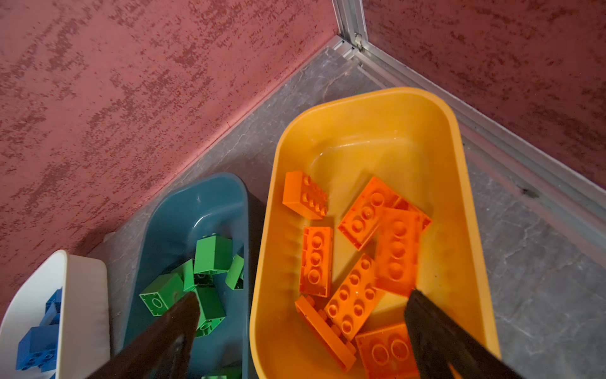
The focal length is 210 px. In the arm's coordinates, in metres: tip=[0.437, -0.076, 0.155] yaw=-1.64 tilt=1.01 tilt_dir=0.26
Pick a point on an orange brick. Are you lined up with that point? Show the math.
Orange brick: at (352, 303)
Where the gripper would land if lowered straight down: (355, 301)
Offset right in the picture: about -0.004 m
Offset up in the picture: about -0.001 m
Picture right, in the arm's axes = (cos(yaw), sin(yaw)) = (cos(-1.64), sin(-1.64)) = (-0.069, -0.998)
Picture up, in the arm's axes = (-sin(yaw), cos(yaw)) = (0.998, -0.069)
Move = offset right * picture right + offset up * picture up = -0.004 * (-0.069, -0.998) + (-0.001) * (0.998, -0.069) = (-0.001, 0.004) m
Goal = tip + move = (0.437, -0.076) + (-0.001, 0.004) = (0.436, -0.072) m
Length of the move = sqrt((-0.001)^2 + 0.004^2) = 0.004 m
Lined up (within 0.02 m)? 0.004 < 0.02, so yes
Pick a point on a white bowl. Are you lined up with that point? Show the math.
White bowl: at (76, 274)
Where the gripper would land if lowered straight down: (355, 301)
Offset right in the picture: about -0.427 m
Offset up in the picture: about 0.035 m
Picture right, in the arm's axes = (cos(yaw), sin(yaw)) = (cos(-1.64), sin(-1.64)) = (-0.069, -0.998)
Picture up, in the arm's axes = (-sin(yaw), cos(yaw)) = (0.998, -0.069)
Move = offset right * picture right + offset up * picture up = -0.427 * (-0.069, -0.998) + 0.035 * (0.998, -0.069) = (0.064, 0.424) m
Goal = tip + move = (0.437, -0.076) + (0.064, 0.424) = (0.501, 0.348) m
Length of the move = sqrt(0.064^2 + 0.424^2) = 0.429 m
Lined up (within 0.02 m)? 0.429 >= 0.02, so no
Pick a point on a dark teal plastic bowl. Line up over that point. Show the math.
Dark teal plastic bowl: at (213, 206)
Where the gripper would land if lowered straight down: (355, 301)
Offset right in the picture: about -0.191 m
Offset up in the picture: about 0.115 m
Picture right, in the arm's axes = (cos(yaw), sin(yaw)) = (cos(-1.64), sin(-1.64)) = (-0.069, -0.998)
Picture up, in the arm's axes = (-sin(yaw), cos(yaw)) = (0.998, -0.069)
Move = offset right * picture right + offset up * picture up = -0.191 * (-0.069, -0.998) + 0.115 * (0.998, -0.069) = (0.128, 0.183) m
Goal = tip + move = (0.437, -0.076) + (0.128, 0.183) = (0.565, 0.107) m
Length of the move = sqrt(0.128^2 + 0.183^2) = 0.223 m
Lined up to begin with (within 0.02 m)? 0.223 >= 0.02, so no
